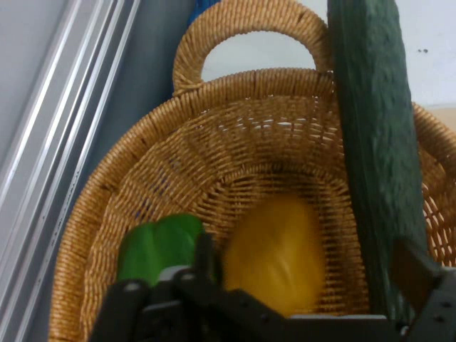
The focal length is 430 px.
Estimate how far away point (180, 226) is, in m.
0.27
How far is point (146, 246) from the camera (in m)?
0.27
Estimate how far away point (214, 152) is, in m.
0.32
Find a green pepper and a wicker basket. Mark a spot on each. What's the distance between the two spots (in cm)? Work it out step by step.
Green pepper: at (152, 247), depth ≈ 26.3 cm
Wicker basket: at (238, 139), depth ≈ 31.9 cm
Difference across the image ≈ 8.8 cm
Depth difference = 31.9 - 26.3 = 5.6 cm
Straight-line distance = sqrt(difference across the image^2 + depth difference^2) = sqrt(8.8^2 + 5.6^2) = 10.4 cm
